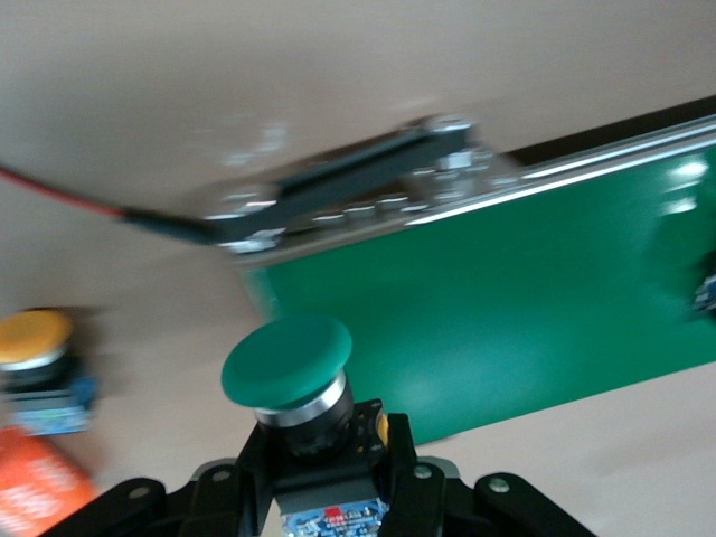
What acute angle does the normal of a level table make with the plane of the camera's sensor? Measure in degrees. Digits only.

57

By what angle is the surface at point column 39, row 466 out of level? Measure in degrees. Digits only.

73

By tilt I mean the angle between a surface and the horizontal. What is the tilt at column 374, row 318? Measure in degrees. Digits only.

2

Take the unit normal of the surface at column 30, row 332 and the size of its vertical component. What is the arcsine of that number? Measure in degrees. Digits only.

12

